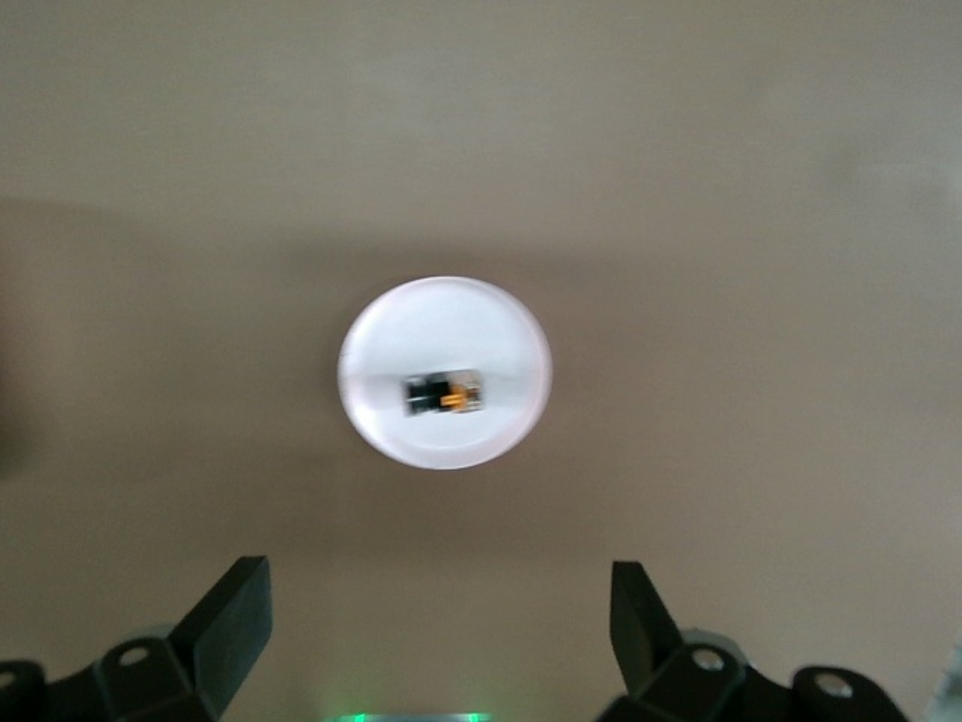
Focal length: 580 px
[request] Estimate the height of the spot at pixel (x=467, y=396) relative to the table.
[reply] 32 mm
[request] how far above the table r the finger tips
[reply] 377 mm
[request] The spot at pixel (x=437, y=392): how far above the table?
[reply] 35 mm
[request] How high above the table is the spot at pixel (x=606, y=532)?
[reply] 0 mm
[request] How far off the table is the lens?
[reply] 515 mm
